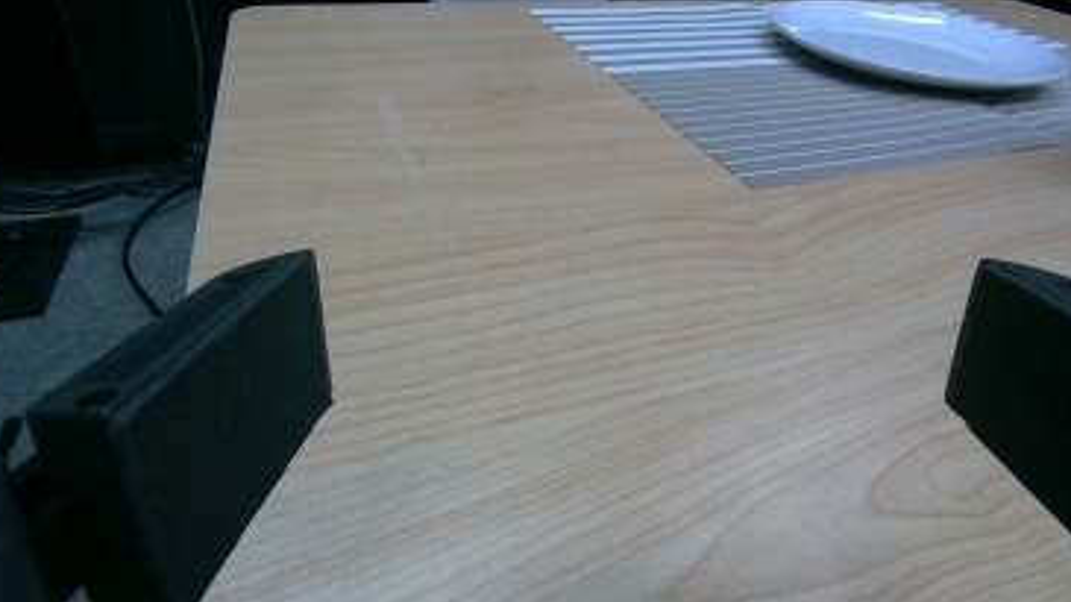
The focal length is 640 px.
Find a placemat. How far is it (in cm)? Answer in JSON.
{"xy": [837, 124], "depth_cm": 35.2}
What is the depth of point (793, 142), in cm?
32.7
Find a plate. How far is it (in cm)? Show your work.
Position in the image: (919, 42)
Opposite edges: (782, 33), (1057, 54)
Apparent size = √((1057 - 782)² + (54 - 33)²) = 276 px
True size ≈ 19.6 cm
Distance from the camera = focal length · true size / apparent size = 640 · 19.6 / 276 = 45.4 cm
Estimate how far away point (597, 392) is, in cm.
17.5
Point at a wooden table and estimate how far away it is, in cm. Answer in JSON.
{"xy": [514, 268], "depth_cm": 21.9}
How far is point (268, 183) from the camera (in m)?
0.25
